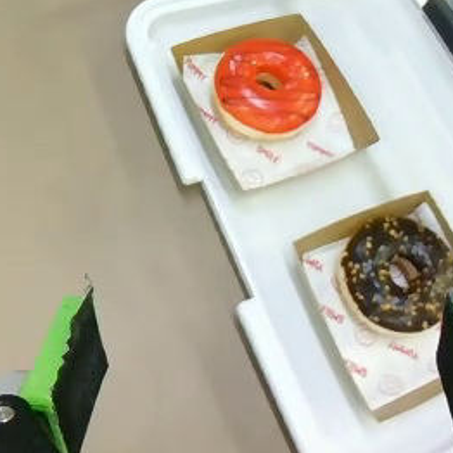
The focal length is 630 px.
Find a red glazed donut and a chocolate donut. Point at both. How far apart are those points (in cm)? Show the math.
Red glazed donut: pixel (265, 78), depth ≈ 51.2 cm
Chocolate donut: pixel (396, 275), depth ≈ 44.8 cm
Offset in the image plane ≈ 17.9 cm
Depth offset = 51.2 - 44.8 = 6.4 cm
Total distance = √(offset in the image plane² + depth offset²) = √(17.9² + 6.4²) = 19.0 cm
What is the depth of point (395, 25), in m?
0.61
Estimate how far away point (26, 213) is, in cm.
44.9
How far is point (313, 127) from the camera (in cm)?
52.5
